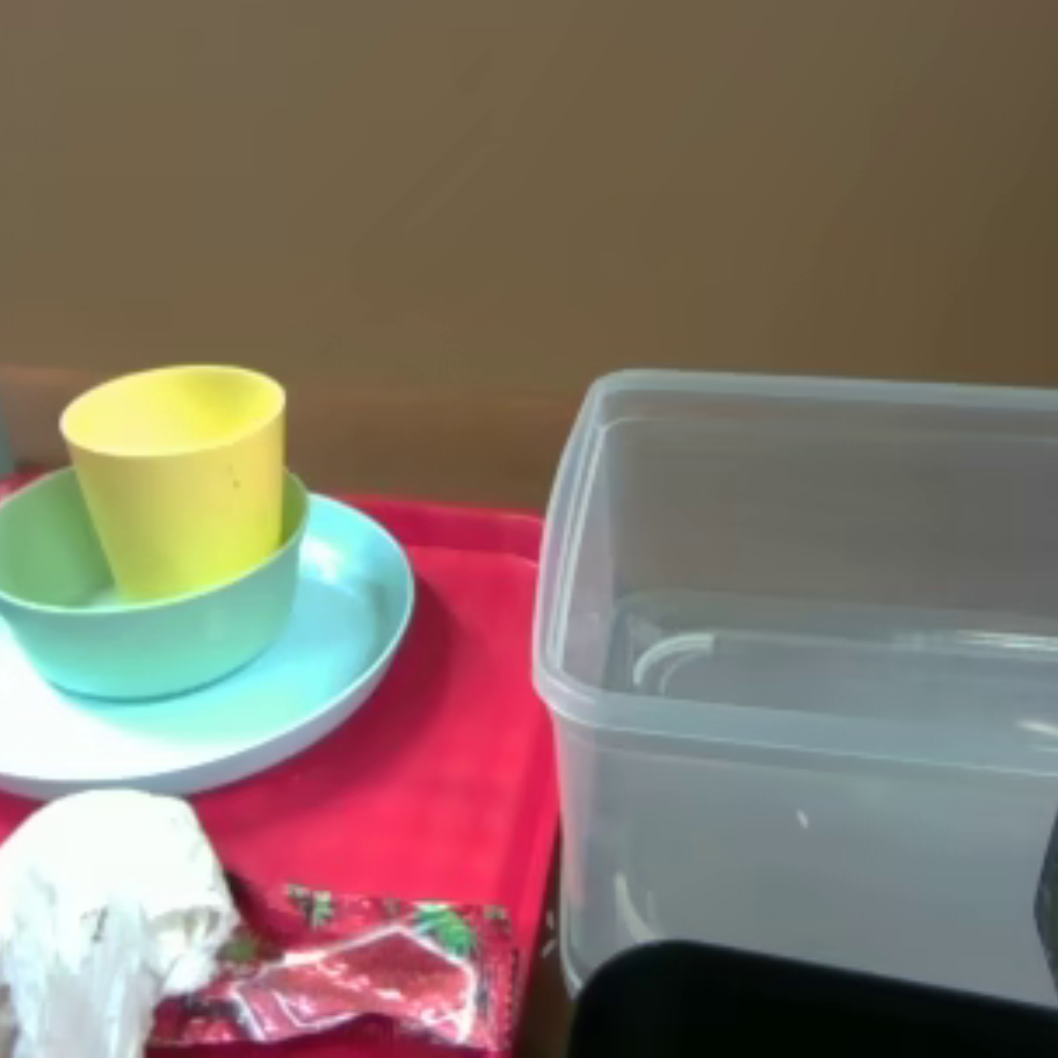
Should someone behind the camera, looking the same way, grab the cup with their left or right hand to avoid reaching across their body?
left
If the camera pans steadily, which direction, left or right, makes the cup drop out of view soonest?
right
